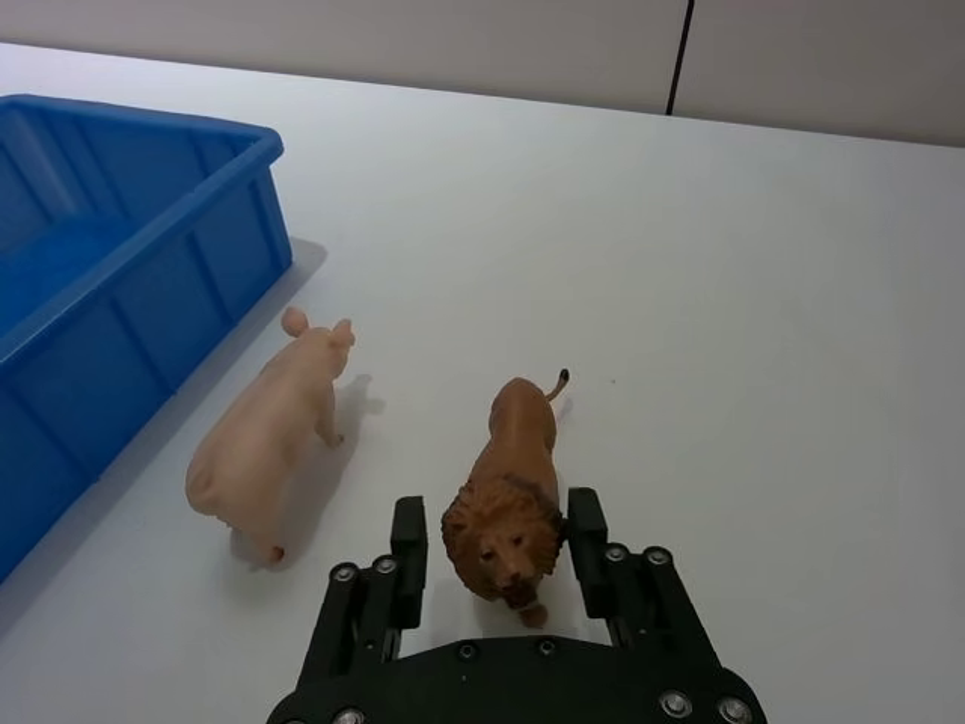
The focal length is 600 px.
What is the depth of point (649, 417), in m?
0.252
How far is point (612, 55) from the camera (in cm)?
44.4
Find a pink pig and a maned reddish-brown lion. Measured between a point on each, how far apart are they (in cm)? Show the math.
Pink pig: pixel (273, 444), depth ≈ 19.6 cm
Maned reddish-brown lion: pixel (516, 438), depth ≈ 17.3 cm
Gap across the image ≈ 7.9 cm
Depth gap = 19.6 − 17.3 = 2.3 cm
Straight-line distance = √(gap across the image² + depth gap²) = √(7.9² + 2.3²) = 8.2 cm
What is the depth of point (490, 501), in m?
0.158
